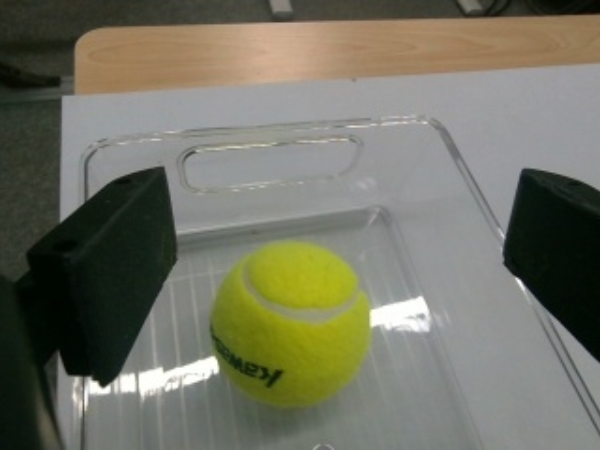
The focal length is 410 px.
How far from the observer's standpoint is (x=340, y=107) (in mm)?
295

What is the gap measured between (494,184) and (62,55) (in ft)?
4.44

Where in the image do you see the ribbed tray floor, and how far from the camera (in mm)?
(405,394), 195 mm

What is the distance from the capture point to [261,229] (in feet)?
0.77

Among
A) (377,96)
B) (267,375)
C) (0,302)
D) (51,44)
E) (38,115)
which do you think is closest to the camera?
(0,302)

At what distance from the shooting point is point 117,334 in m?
0.08

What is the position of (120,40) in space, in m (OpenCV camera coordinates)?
(-0.145, -0.150, 0.334)

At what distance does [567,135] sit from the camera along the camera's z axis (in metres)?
0.31

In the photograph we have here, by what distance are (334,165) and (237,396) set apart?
0.403 feet

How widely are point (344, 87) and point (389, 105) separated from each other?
1.45 inches

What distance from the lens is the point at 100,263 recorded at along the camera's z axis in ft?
0.23

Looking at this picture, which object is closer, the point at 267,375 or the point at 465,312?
the point at 267,375

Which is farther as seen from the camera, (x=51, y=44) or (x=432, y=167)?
(x=51, y=44)

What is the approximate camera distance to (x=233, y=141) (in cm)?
17.7

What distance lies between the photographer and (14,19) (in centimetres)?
127.6

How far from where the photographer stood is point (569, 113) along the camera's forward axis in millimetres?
326

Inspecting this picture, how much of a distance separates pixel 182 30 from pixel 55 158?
85.7 cm

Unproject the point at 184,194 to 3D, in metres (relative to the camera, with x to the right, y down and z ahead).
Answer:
(-0.057, -0.015, 0.204)
